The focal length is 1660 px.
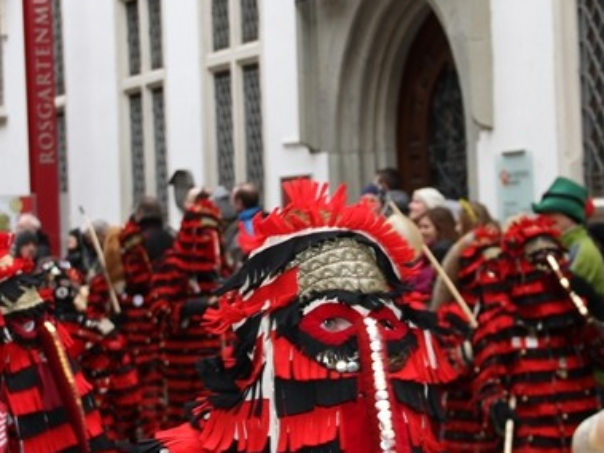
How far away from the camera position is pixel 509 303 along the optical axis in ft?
23.7

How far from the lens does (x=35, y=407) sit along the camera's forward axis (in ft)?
14.1

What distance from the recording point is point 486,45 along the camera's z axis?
1303cm

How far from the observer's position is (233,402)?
3.13 meters

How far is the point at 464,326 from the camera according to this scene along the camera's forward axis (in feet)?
26.8

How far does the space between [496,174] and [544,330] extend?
5879 millimetres

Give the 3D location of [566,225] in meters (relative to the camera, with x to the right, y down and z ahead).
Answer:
(1.27, 0.00, 7.89)

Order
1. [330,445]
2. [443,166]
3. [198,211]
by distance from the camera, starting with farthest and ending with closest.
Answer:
[443,166], [198,211], [330,445]

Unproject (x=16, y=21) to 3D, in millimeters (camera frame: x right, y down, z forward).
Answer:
(-4025, -2896, 23531)

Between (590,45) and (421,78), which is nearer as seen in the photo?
(590,45)

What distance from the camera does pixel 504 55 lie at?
12.9m

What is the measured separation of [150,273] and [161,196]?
24.9ft

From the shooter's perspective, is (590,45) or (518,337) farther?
(590,45)

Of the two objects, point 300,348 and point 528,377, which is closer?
point 300,348

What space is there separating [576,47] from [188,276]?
3.36m

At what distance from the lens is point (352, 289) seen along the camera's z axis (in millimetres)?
3104

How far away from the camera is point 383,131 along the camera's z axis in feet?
50.4

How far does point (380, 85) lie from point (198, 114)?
11.6 feet

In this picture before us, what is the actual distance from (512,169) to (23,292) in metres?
8.67

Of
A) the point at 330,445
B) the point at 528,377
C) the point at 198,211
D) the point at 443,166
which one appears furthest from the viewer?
the point at 443,166

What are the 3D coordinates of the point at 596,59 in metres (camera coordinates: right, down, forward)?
(2.16, -1.22, 12.04)

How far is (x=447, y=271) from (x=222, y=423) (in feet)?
18.4

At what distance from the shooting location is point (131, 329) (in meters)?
12.1
